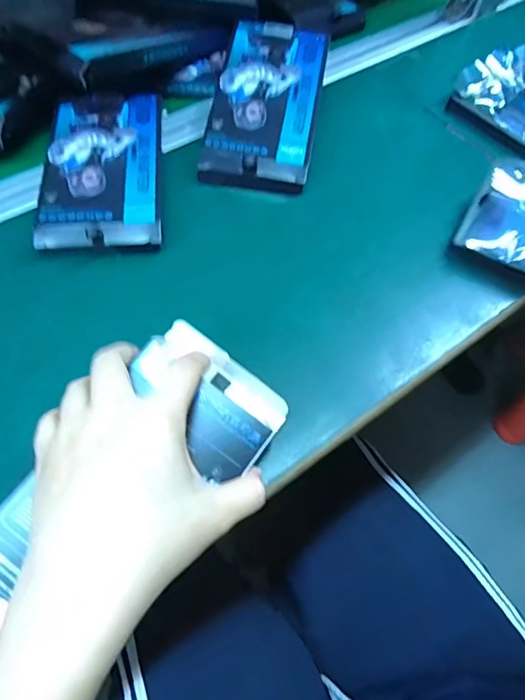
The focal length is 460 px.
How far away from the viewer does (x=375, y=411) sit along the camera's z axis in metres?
0.309

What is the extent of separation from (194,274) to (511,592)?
3.672 ft

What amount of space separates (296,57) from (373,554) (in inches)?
18.85

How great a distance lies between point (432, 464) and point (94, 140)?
41.61 inches

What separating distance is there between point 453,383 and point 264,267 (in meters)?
0.887

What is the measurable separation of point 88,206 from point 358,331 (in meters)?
0.226

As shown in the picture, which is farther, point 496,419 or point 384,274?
point 496,419

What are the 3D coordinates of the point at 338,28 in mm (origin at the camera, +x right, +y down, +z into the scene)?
(83, -351, 505)

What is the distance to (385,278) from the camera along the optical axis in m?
0.364

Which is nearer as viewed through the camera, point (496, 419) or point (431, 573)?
point (431, 573)

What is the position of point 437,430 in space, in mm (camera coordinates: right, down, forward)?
(433, 198, 1140)

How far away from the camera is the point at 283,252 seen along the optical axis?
366 millimetres

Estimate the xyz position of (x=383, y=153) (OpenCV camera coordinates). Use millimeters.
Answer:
(112, -182, 427)

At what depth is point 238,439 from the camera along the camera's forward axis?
26.8 cm

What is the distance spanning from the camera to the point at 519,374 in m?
1.017

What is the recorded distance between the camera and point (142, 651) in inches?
16.87

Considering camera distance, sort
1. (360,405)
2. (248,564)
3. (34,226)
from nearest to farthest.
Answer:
1. (360,405)
2. (34,226)
3. (248,564)

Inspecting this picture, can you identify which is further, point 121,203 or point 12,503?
point 121,203

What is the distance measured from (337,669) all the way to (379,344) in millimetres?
315

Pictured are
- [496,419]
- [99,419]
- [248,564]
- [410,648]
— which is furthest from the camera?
[496,419]

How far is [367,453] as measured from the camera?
59.1 centimetres

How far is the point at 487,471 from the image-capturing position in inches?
42.26

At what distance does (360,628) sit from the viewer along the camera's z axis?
43.3 centimetres
